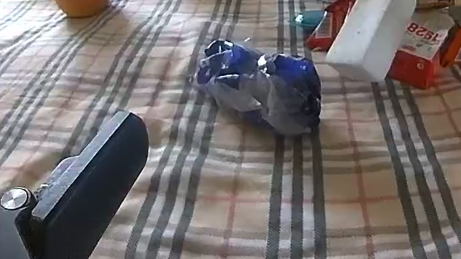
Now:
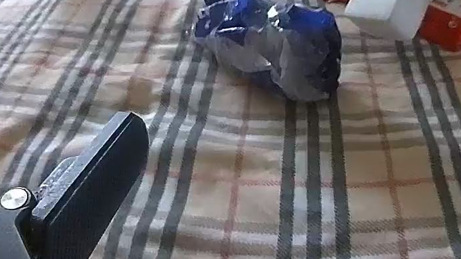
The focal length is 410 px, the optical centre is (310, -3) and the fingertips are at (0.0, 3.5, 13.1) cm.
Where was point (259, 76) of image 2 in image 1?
[252, 114]
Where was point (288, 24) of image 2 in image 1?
[274, 71]
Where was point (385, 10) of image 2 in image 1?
[358, 57]
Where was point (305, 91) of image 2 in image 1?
[290, 126]
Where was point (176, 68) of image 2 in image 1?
[182, 110]
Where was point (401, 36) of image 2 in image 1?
[374, 78]
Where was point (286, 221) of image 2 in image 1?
[273, 229]
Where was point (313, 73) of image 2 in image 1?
[297, 111]
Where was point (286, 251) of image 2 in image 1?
[274, 253]
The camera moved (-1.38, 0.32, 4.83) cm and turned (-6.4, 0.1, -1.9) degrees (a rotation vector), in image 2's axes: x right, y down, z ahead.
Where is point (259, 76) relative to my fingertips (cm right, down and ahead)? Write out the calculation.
Same point in image 1: (252, 114)
Lens distortion: too large to triangulate
Depth by eye ≈ 23.8 cm
Right of the camera = (x − centre x) × depth / focal length = (259 − 310) × 23.8 / 410 = -3.0 cm
Down from the camera = (y − centre y) × depth / focal length = (76 − (-3)) × 23.8 / 410 = 4.6 cm
Offset = (right, down, depth) − fingertips = (-3.0, 4.6, 23.8) − (0.0, 3.5, 13.1) = (-3.0, 1.1, 10.7) cm
Between the fingers? no
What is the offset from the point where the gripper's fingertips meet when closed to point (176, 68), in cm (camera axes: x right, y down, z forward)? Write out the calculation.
Same point in image 1: (182, 110)
Lens distortion: too large to triangulate
Depth by eye ≈ 26.2 cm
Right of the camera ≈ -9.0 cm
Down from the camera ≈ 4.7 cm
Offset = (right, down, depth) − fingertips = (-9.0, 4.7, 26.2) − (0.0, 3.5, 13.1) = (-9.0, 1.2, 13.1) cm
Between the fingers? no
